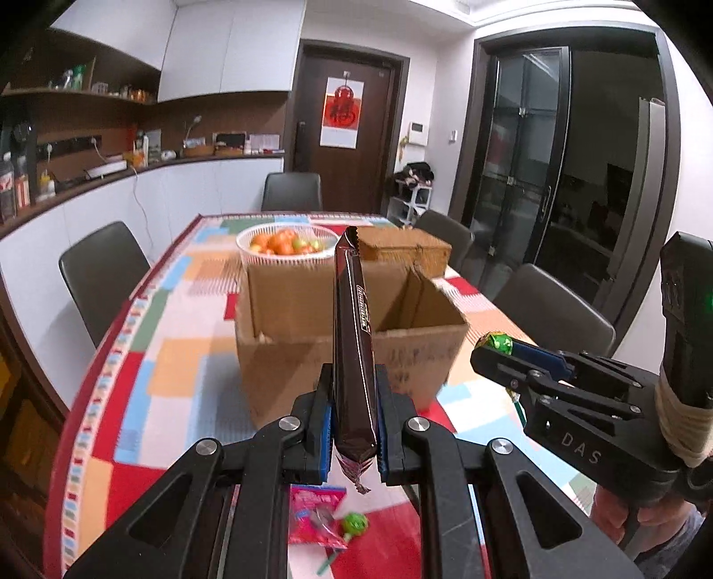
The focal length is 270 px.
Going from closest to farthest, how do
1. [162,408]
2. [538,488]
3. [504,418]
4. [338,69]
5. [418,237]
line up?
1. [538,488]
2. [162,408]
3. [504,418]
4. [418,237]
5. [338,69]

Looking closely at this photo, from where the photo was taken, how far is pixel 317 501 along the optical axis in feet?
0.684

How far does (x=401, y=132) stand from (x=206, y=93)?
1648 millimetres

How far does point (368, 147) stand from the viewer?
2.241m

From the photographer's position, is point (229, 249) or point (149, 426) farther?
point (229, 249)

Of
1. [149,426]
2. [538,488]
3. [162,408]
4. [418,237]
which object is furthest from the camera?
[418,237]

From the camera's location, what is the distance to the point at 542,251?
4.307 feet

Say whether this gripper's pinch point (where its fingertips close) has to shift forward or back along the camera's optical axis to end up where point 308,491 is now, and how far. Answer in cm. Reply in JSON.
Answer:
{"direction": "forward", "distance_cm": 9.4}

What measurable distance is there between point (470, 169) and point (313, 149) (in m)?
1.338

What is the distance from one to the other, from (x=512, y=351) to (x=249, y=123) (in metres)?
2.308

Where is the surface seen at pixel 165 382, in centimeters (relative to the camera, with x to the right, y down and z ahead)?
(-27.1, 11.5, 31.7)

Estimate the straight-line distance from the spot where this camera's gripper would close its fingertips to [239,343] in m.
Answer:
0.120

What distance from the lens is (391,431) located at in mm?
74

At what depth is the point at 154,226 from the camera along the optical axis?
1373 millimetres

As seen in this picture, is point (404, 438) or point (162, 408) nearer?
point (404, 438)

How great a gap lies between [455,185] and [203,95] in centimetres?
199.5

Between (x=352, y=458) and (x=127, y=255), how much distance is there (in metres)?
1.008

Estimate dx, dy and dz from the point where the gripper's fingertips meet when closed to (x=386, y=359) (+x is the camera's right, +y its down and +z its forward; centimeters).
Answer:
(3.1, 1.9, 12.6)

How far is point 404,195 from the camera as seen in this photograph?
221.2 centimetres

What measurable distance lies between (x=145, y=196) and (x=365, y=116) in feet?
6.311

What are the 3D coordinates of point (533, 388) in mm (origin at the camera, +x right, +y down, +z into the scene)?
(92, 44, 114)

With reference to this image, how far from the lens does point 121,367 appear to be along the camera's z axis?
311 millimetres

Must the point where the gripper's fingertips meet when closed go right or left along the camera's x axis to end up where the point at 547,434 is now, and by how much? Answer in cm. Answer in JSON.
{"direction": "right", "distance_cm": 8.0}

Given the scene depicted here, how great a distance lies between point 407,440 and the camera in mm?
72

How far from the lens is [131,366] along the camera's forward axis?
31.9 centimetres

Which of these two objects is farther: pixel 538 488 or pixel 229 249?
pixel 229 249

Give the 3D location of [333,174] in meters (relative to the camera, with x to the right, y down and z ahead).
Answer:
(-0.177, -1.173, 2.312)
